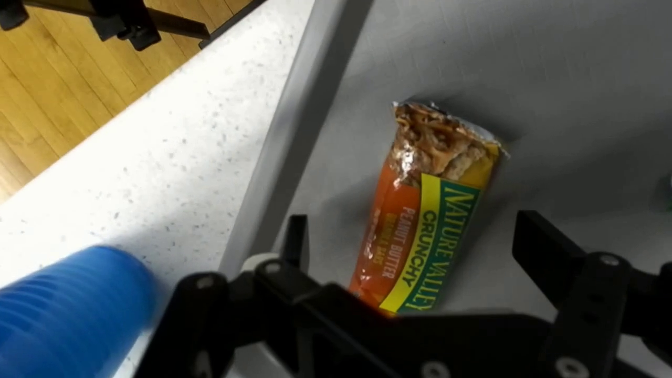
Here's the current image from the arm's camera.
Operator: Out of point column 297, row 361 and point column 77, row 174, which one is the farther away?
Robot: point column 77, row 174
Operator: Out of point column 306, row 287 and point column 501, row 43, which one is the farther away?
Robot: point column 501, row 43
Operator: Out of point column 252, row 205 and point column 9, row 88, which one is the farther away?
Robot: point column 9, row 88
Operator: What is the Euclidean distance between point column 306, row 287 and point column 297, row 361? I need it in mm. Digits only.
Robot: 20
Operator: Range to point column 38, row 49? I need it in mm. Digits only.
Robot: 1116
